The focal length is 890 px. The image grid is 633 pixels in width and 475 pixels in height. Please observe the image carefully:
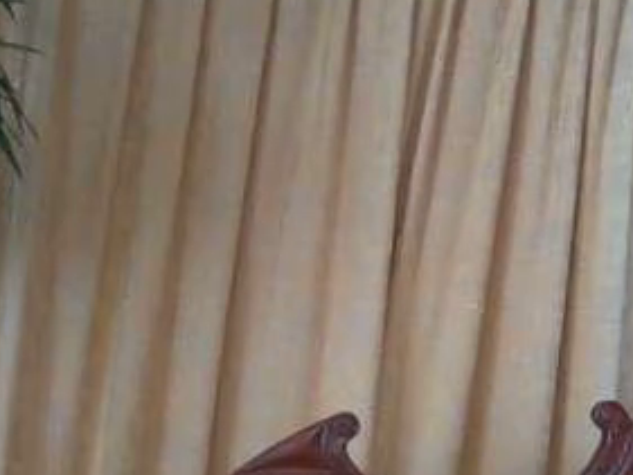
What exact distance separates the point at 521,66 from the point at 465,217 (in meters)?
0.445

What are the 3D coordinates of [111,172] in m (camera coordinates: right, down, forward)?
(-0.512, -0.159, 2.393)

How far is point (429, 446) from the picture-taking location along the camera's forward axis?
229.5cm

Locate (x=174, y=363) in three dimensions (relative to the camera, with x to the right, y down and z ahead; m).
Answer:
(-0.359, 0.329, 2.336)

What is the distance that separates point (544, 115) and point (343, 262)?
67.8 cm

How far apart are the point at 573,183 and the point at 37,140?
1392 mm

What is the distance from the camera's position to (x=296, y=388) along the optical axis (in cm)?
234.2

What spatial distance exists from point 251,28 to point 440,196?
0.661 metres

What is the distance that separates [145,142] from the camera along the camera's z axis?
7.884 feet

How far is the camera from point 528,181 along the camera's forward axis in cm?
239.0

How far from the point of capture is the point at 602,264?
7.606ft

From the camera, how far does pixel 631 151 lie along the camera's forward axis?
2.360m

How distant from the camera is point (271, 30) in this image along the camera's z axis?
8.040 feet

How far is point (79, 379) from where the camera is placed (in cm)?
233.4

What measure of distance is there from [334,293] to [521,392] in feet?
1.846

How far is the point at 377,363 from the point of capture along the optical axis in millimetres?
2293

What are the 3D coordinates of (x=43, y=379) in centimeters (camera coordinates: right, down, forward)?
(-67.8, 36.3, 232.1)

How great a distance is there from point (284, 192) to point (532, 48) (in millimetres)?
782
